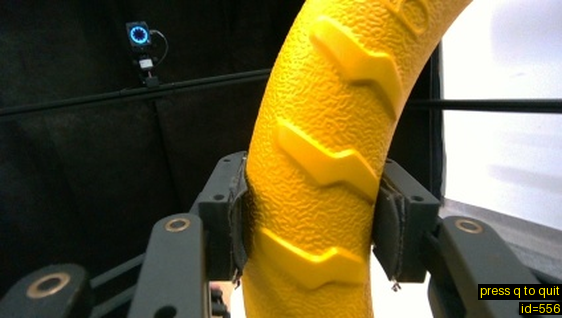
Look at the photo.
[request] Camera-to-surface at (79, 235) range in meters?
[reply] 1.119
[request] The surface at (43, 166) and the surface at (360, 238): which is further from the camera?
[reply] surface at (43, 166)
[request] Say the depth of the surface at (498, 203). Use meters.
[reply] 1.605
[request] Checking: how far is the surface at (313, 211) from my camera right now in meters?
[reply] 0.077
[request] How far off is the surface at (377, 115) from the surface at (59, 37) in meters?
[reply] 1.248
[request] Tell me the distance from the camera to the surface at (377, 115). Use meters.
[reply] 0.075
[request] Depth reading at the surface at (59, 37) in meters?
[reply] 0.968
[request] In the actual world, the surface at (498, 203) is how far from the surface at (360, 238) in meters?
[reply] 1.952
